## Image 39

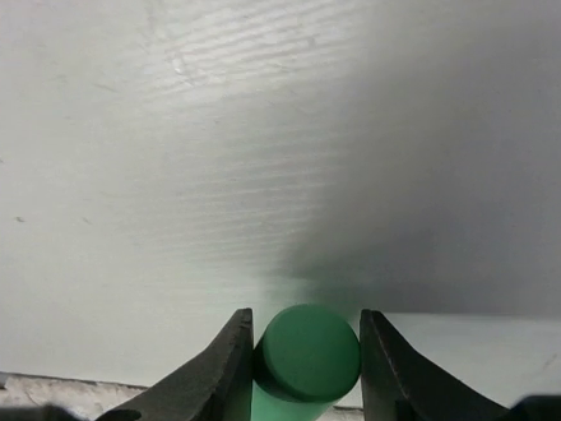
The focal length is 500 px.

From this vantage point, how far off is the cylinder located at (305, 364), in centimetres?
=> I'd say 12.3 cm.
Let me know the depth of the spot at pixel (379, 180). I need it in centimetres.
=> 11.6 cm or so.
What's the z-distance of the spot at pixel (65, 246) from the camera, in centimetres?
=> 19.3 cm.
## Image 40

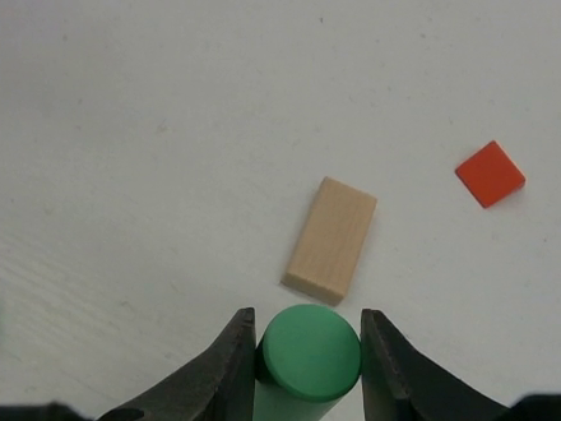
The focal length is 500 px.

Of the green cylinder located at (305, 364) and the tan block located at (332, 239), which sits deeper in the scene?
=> The tan block is further away.
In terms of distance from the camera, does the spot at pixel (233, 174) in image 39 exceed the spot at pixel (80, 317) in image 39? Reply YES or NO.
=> NO
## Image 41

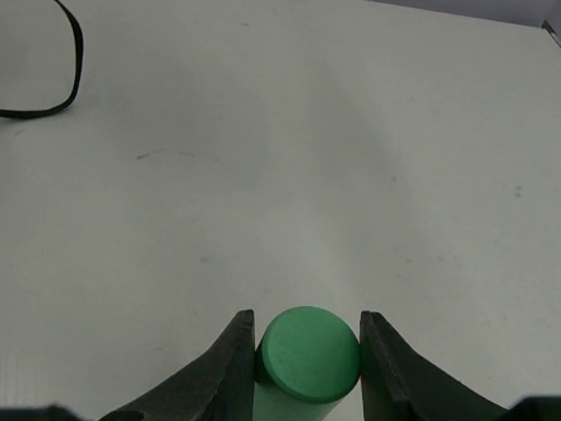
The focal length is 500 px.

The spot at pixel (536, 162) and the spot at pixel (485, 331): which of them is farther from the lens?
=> The spot at pixel (536, 162), by depth.
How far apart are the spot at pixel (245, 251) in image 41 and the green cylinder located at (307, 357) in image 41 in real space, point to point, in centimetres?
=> Looks like 23.7 cm.
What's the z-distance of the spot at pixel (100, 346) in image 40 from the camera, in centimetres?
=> Approximately 21.0 cm.
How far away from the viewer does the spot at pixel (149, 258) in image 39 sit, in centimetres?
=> Looks like 17.6 cm.
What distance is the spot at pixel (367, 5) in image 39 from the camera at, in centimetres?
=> Looks like 9.2 cm.
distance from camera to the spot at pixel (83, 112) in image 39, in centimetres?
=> That's 14.0 cm.
